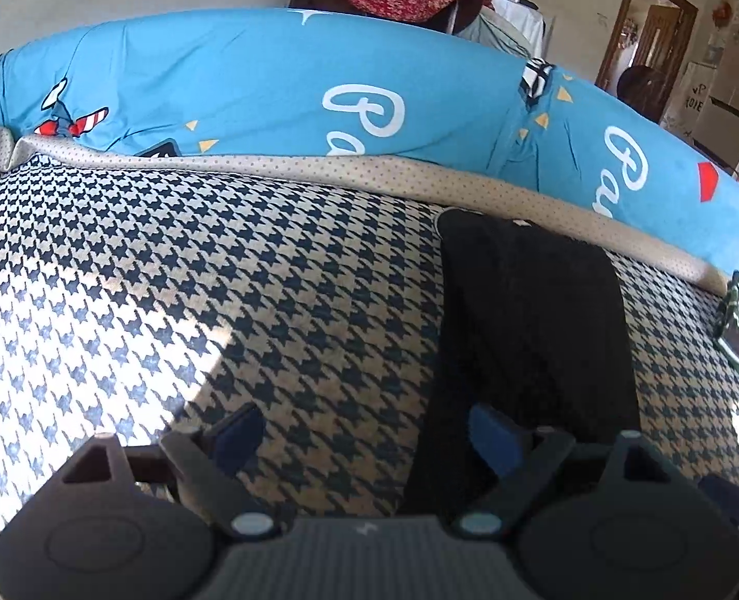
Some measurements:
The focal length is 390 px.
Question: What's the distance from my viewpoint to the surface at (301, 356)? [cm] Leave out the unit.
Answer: 23.0

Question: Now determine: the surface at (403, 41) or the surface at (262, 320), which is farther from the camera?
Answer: surface at (403, 41)

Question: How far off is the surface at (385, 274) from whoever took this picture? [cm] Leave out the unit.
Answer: 28.9

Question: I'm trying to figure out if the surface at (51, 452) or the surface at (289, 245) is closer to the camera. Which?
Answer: surface at (51, 452)

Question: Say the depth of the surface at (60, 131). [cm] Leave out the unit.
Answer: 32.7

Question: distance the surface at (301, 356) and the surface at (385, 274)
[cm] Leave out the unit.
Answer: 9.6

